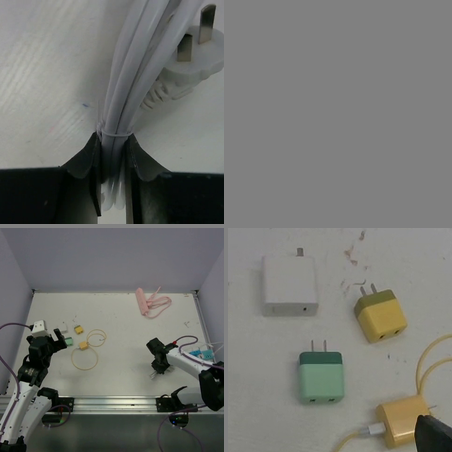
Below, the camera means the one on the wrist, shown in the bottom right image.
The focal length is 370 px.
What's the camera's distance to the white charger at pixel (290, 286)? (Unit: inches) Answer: approx. 14.4 in
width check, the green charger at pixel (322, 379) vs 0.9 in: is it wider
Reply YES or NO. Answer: YES
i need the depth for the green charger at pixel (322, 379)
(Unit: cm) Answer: approx. 33.8 cm
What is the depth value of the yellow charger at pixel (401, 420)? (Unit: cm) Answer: approx. 34.0 cm
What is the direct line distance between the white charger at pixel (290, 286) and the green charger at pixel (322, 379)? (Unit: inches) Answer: approx. 4.0 in
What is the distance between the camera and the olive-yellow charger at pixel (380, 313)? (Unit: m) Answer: approx. 0.374 m
